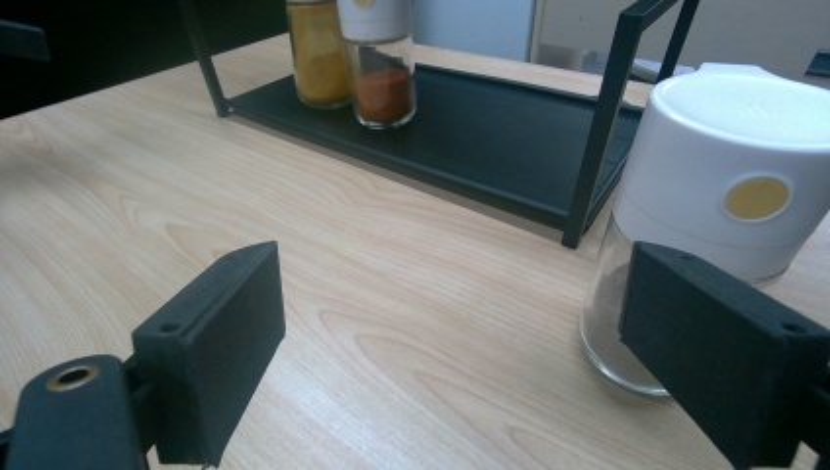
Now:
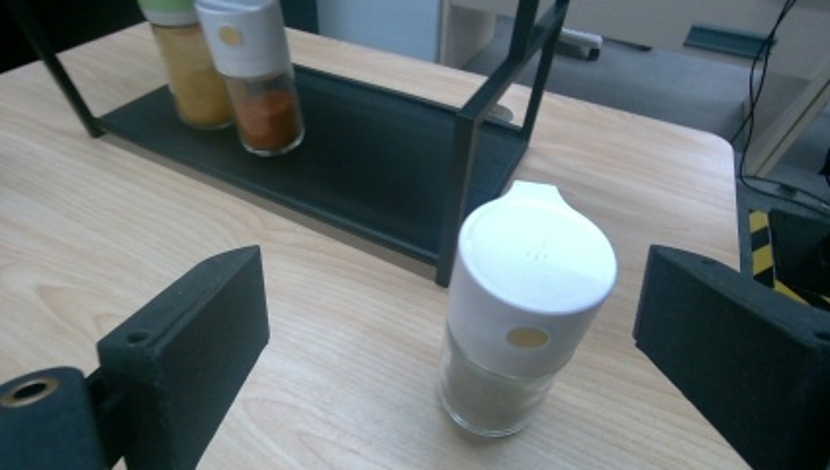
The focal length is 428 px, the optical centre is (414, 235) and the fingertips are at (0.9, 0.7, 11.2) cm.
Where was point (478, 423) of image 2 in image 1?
[635, 380]
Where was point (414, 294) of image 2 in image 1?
[538, 253]
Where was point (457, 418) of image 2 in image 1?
[606, 371]
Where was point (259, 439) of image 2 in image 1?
[373, 373]
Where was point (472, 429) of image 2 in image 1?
[627, 387]
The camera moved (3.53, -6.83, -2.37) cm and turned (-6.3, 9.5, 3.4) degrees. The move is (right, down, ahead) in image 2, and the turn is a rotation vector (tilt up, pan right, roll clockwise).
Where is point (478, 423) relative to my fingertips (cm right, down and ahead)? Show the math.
Same point in image 1: (635, 380)
Lens distortion: small
With the camera's turn undone = (635, 380) rotated by (6.3, -9.5, -3.4) degrees = (553, 311)
Shift in y = 311 - 423 = -112 px
Pixels from centre = 311 - 235 = 76 px
Depth = (focal length * move down - pixels from centre * move ahead) / shift = (428 * (-6.83) - 76 * (-2.37)) / (-112) = (-2923.24 - (-180.12)) / (-112) = -2743.12 / (-112) = 24.5 cm
Right of the camera = (x - centre x) * depth / focal length = (478 - 414) * 24.5 / 428 = 3.7 cm
Down from the camera = (y - centre y) * depth / focal length = (423 - 235) * 24.5 / 428 = 10.8 cm
Offset = (right, down, depth) - fingertips = (3.7, 10.8, 24.5) - (0.9, 0.7, 11.2) = (2.8, 10.1, 13.3) cm
Between the fingers? no
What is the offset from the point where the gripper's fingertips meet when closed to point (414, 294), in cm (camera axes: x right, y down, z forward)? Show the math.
Same point in image 1: (538, 253)
Lens distortion: small
With the camera's turn undone = (538, 253) rotated by (6.3, -9.5, -3.4) degrees = (464, 201)
Shift in y = 201 - 294 = -93 px
Pixels from centre = 201 - 235 = -34 px
Depth = (focal length * move down - pixels from centre * move ahead) / shift = (428 * (-6.83) - (-34) * (-2.37)) / (-93) = (-2923.24 - 80.58) / (-93) = -3003.82 / (-93) = 32.3 cm
Right of the camera = (x - centre x) * depth / focal length = (414 - 414) * 32.3 / 428 = 0.0 cm
Down from the camera = (y - centre y) * depth / focal length = (294 - 235) * 32.3 / 428 = 4.5 cm
Offset = (right, down, depth) - fingertips = (0.0, 4.5, 32.3) - (0.9, 0.7, 11.2) = (-0.9, 3.8, 21.1) cm
Between the fingers? no
